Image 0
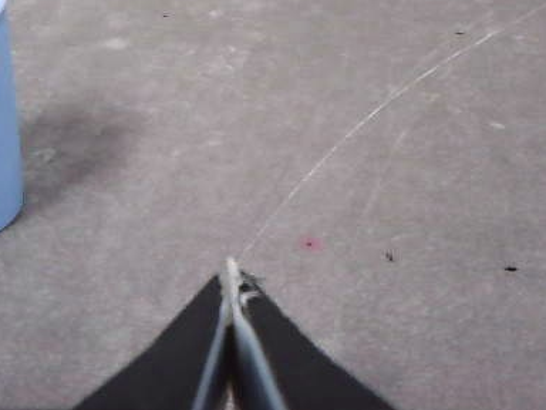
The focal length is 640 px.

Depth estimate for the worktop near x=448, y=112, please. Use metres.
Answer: 0.387
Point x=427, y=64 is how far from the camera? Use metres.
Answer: 0.432
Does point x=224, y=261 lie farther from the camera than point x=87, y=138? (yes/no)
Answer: No.
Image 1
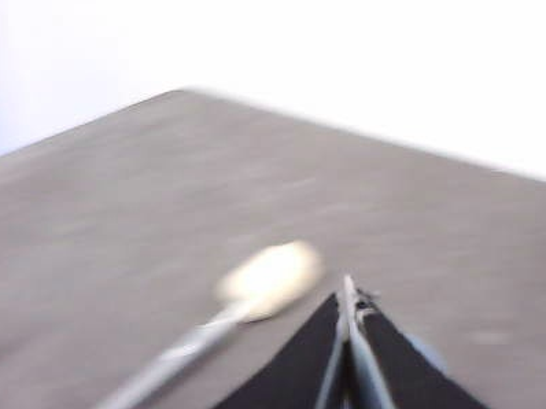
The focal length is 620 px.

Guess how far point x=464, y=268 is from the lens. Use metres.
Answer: 0.651
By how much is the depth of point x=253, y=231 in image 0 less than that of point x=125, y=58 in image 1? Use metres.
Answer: 0.857
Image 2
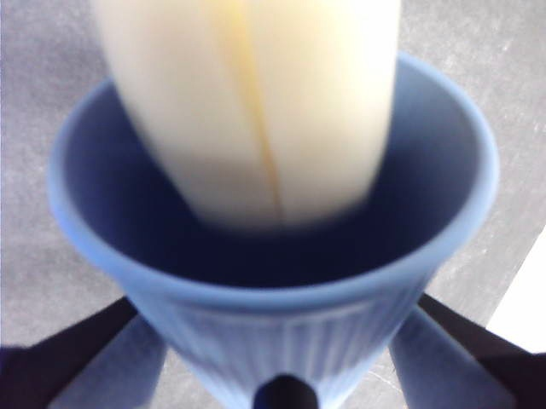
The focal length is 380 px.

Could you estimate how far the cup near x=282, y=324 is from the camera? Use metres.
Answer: 0.060
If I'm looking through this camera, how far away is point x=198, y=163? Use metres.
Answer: 0.110
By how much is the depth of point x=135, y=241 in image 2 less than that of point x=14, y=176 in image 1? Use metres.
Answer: 0.787
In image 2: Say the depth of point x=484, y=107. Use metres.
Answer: 0.324
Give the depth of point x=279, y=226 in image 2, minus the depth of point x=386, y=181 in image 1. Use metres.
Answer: -0.693
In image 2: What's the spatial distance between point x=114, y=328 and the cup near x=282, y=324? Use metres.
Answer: 0.036
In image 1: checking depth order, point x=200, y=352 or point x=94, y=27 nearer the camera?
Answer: point x=200, y=352
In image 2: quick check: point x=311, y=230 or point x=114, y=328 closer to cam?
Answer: point x=114, y=328
